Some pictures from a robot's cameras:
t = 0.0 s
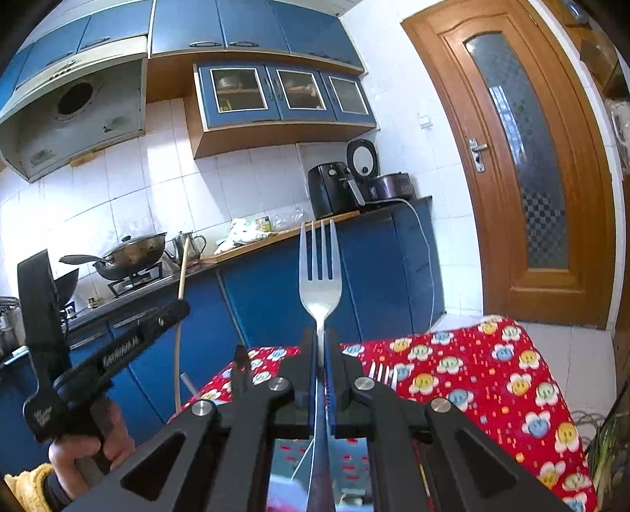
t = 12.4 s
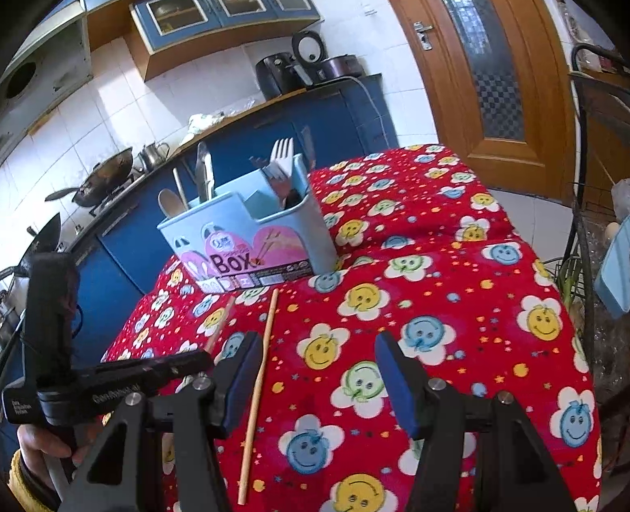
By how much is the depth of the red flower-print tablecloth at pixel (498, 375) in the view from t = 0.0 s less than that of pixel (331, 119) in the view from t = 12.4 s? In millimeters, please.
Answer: 839 mm.
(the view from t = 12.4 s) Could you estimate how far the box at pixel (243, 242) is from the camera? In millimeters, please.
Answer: About 240 mm.
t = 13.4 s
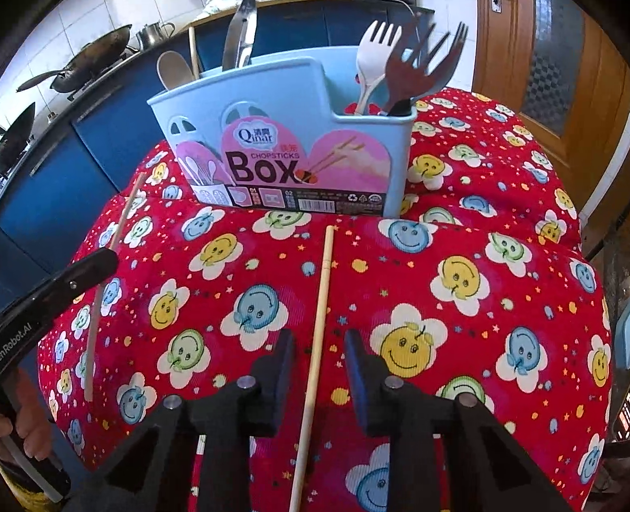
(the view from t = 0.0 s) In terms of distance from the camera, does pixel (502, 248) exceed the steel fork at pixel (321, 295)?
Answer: Yes.
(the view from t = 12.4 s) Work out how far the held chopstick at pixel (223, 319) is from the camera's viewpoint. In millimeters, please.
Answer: About 240 mm.
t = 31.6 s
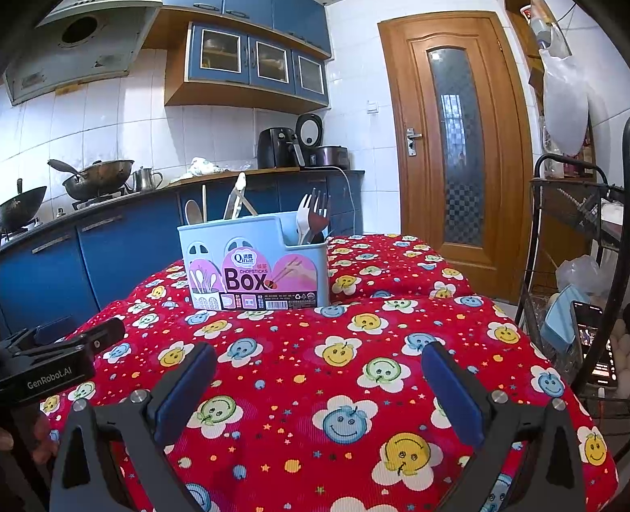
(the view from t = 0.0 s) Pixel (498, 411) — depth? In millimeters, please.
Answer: About 176 mm.
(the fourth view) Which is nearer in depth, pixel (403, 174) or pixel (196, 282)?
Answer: Pixel (196, 282).
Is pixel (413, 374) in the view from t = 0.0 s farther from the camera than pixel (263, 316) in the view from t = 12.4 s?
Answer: Yes.
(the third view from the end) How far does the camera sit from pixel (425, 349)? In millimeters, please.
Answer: About 139 mm.
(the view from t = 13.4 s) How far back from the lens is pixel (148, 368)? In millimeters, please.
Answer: About 128 mm.
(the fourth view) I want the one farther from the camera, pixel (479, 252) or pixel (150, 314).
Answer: Pixel (479, 252).
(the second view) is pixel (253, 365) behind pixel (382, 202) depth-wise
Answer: No.
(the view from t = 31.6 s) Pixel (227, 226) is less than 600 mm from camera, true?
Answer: Yes.
